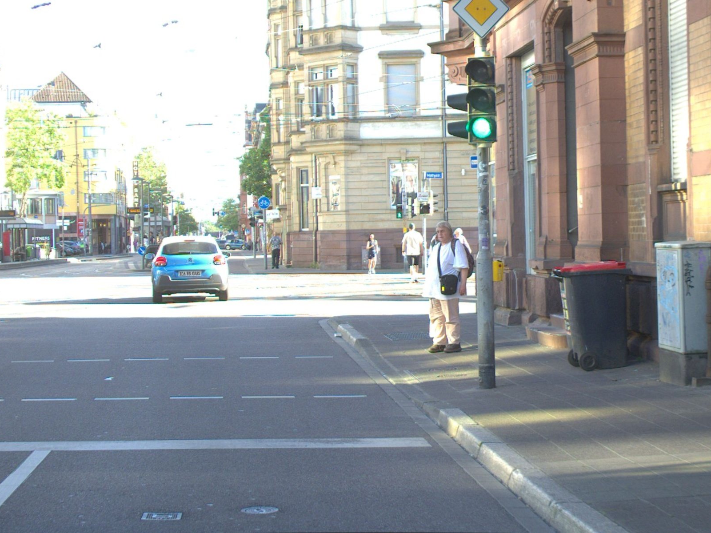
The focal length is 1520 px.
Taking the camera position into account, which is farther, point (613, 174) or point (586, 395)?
point (613, 174)

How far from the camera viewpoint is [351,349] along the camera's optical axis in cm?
2050

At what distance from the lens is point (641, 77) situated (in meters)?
16.7

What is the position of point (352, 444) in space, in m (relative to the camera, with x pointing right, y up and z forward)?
(-0.02, -1.35, 11.67)

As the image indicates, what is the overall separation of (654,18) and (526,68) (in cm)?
601

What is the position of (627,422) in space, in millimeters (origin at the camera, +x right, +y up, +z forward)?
(2100, -1194, 11743)

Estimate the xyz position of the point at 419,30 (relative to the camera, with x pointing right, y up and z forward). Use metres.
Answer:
(2.74, 9.97, 64.70)

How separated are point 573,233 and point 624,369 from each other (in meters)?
4.34

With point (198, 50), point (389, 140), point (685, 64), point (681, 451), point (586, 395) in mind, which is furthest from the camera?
point (389, 140)

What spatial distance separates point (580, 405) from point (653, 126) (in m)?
4.36

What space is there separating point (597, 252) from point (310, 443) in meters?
6.75

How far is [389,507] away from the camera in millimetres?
8940

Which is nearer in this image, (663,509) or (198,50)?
(663,509)

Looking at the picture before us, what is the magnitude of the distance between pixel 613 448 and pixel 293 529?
9.99 feet

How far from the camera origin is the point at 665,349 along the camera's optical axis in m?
15.8

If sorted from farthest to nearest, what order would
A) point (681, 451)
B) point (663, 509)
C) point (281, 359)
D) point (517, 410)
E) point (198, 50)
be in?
point (198, 50)
point (281, 359)
point (517, 410)
point (681, 451)
point (663, 509)

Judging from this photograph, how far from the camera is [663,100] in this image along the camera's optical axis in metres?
15.9

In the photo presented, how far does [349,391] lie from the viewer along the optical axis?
49.9ft

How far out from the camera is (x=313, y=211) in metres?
72.0

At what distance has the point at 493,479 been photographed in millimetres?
9920

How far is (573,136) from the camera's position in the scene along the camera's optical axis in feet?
64.0

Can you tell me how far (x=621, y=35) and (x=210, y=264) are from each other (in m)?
18.0

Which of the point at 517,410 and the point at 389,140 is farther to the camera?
the point at 389,140
